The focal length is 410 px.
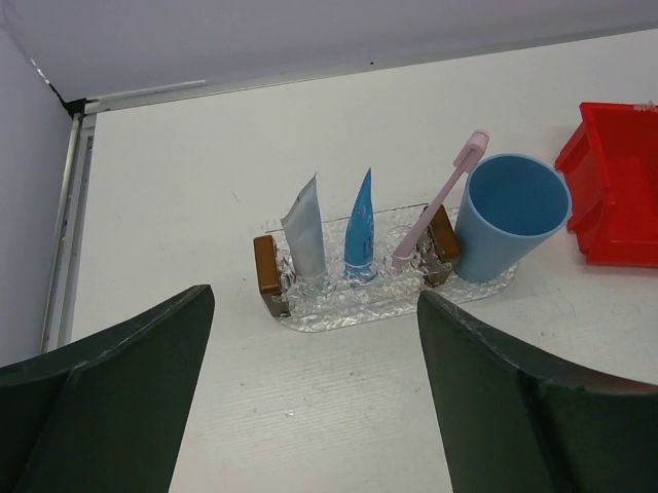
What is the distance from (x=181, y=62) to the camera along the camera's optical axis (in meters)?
0.59

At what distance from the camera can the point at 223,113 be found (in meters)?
0.58

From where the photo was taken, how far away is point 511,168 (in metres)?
0.37

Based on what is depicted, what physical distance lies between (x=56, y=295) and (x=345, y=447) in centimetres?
38.1

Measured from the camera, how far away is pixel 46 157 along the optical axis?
1.810 feet

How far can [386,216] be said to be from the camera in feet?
1.52

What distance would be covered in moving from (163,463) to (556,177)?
14.32 inches

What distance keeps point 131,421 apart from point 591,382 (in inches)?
3.64

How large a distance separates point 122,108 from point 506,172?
0.54m

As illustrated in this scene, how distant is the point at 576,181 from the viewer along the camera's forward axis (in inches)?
18.64

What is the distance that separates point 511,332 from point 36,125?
650 mm

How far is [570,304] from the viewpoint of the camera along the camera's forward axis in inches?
16.96

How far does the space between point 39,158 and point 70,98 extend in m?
0.14

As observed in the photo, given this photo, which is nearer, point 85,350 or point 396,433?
point 85,350

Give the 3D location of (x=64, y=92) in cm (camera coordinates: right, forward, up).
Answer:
(-39.6, 60.3, 23.9)

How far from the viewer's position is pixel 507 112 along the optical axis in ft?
1.83

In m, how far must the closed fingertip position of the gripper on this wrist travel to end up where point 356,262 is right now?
0.24

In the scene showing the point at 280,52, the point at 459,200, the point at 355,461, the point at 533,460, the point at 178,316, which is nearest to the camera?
the point at 533,460

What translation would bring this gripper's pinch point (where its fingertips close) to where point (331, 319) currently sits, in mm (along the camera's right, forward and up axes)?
(10, 282, -56)

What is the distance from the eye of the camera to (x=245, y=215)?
0.50 meters

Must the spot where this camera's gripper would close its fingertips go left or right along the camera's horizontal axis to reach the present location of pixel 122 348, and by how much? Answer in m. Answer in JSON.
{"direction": "left", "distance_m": 0.039}

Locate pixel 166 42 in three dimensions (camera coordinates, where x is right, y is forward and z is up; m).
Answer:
(-0.225, 0.560, 0.292)

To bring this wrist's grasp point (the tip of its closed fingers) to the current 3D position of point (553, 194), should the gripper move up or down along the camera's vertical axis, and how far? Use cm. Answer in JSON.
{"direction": "up", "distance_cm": 6.7}

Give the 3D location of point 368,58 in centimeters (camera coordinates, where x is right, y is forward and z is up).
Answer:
(6.6, 63.3, 30.4)

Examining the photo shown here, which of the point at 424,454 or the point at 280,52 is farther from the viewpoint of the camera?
the point at 280,52

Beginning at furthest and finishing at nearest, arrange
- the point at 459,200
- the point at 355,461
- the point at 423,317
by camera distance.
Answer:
the point at 459,200
the point at 355,461
the point at 423,317

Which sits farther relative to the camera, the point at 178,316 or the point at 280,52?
the point at 280,52
